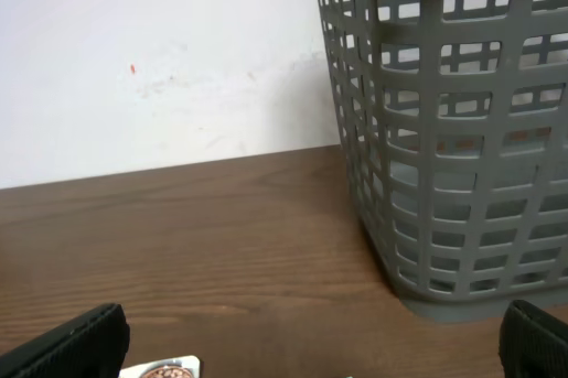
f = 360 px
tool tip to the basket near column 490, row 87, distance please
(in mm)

145

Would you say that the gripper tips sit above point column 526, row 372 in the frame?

yes

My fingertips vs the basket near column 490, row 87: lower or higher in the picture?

lower

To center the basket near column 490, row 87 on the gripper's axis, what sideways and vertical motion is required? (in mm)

right by 92, up by 46

